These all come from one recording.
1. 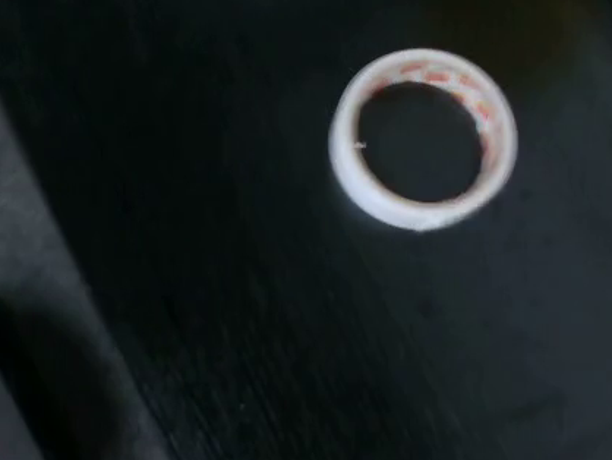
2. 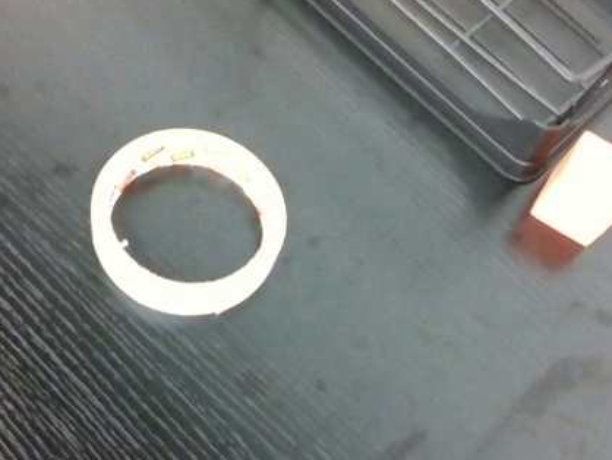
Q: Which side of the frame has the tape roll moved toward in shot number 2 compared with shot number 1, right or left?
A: left
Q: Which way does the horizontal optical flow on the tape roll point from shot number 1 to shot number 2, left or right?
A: left
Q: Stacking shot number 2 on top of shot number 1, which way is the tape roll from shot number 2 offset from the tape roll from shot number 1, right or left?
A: left
